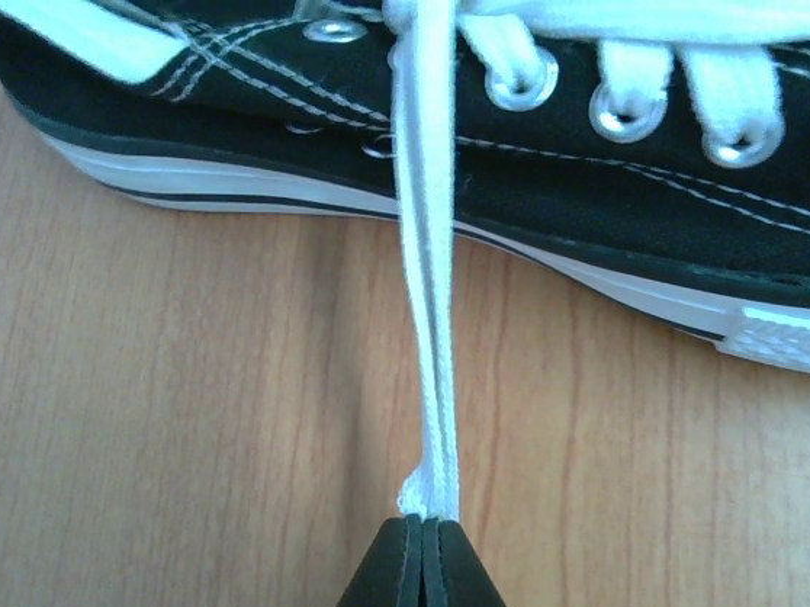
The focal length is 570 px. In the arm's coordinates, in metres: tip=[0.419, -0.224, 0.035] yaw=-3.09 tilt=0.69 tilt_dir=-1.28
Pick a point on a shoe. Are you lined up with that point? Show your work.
Shoe: at (681, 153)
Where the gripper would land if lowered vertically: (424, 556)
Error right in the picture: about 0.042 m
Error up in the picture: about 0.059 m
Picture right, in the arm's axes = (cos(yaw), sin(yaw)) = (cos(-3.09), sin(-3.09)) = (-0.999, -0.052)
Picture up, in the arm's axes = (-sin(yaw), cos(yaw)) = (0.052, -0.999)
Move = error right * picture right + error up * picture up = 0.042 * (-0.999, -0.052) + 0.059 * (0.052, -0.999) = (-0.039, -0.061) m
New position = tip + move = (0.419, -0.224) + (-0.039, -0.061) = (0.380, -0.285) m
Length of the move = sqrt((-0.039)^2 + (-0.061)^2) = 0.072 m
Lined up (within 0.02 m)? 0.072 >= 0.02, so no
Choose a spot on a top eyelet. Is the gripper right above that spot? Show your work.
Top eyelet: at (324, 29)
Where the gripper would land if lowered vertically: (424, 556)
Error right in the picture: about -0.011 m
Error up in the picture: about 0.083 m
Picture right, in the arm's axes = (cos(yaw), sin(yaw)) = (cos(-3.09), sin(-3.09)) = (-0.999, -0.052)
Picture up, in the arm's axes = (-sin(yaw), cos(yaw)) = (0.052, -0.999)
Move = error right * picture right + error up * picture up = -0.011 * (-0.999, -0.052) + 0.083 * (0.052, -0.999) = (0.015, -0.082) m
New position = tip + move = (0.419, -0.224) + (0.015, -0.082) = (0.434, -0.306) m
Length of the move = sqrt(0.015^2 + (-0.082)^2) = 0.083 m
Lined up (within 0.02 m)? 0.083 >= 0.02, so no
